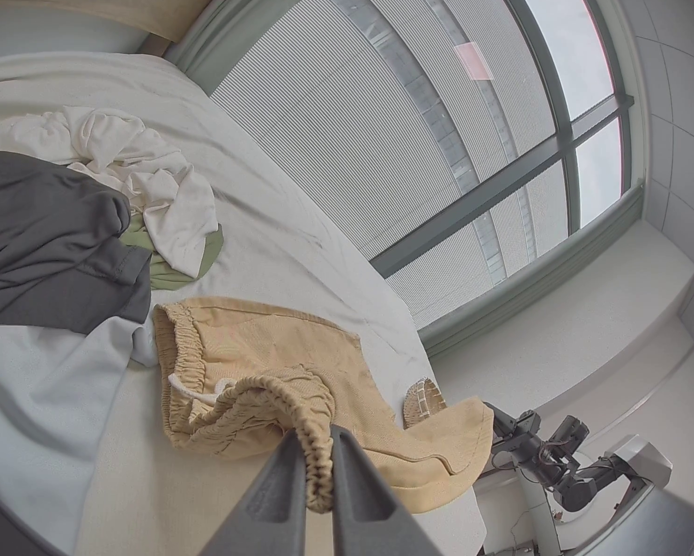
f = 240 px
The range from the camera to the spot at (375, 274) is 139.1 cm.
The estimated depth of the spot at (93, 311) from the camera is 12.2 cm.
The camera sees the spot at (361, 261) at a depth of 122.2 cm.
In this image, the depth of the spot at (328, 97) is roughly 99.8 cm.
